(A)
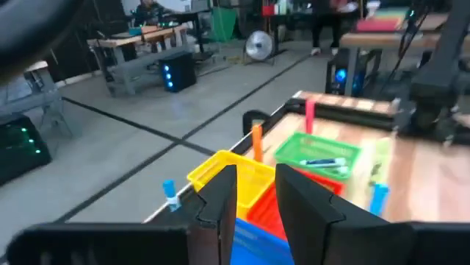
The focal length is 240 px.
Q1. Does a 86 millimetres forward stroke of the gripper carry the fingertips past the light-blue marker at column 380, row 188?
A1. no

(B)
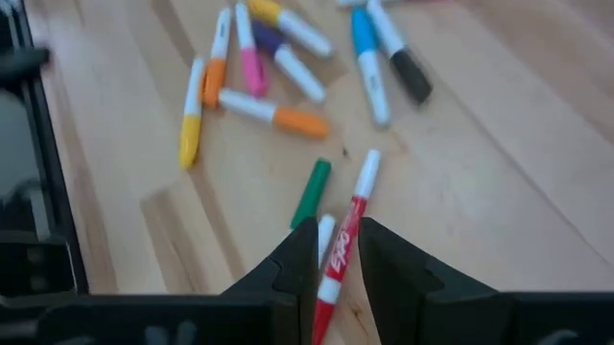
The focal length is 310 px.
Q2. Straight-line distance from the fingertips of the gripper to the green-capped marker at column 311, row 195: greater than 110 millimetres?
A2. no

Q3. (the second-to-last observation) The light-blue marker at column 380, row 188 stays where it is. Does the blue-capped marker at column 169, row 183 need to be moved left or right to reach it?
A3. right

